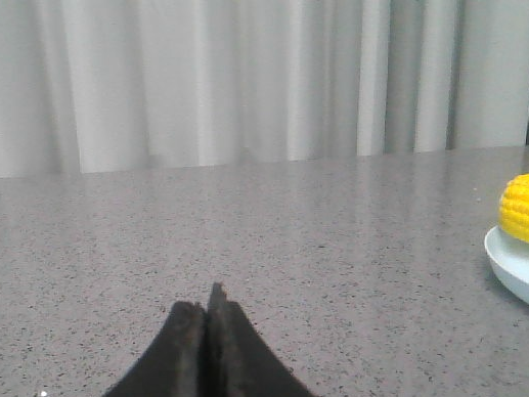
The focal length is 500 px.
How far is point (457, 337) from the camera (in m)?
0.289
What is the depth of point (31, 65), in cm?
71.2
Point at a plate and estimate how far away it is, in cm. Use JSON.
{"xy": [511, 255], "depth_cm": 37.0}
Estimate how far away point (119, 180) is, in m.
0.702
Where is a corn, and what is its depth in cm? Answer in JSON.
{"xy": [518, 199], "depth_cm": 36.4}
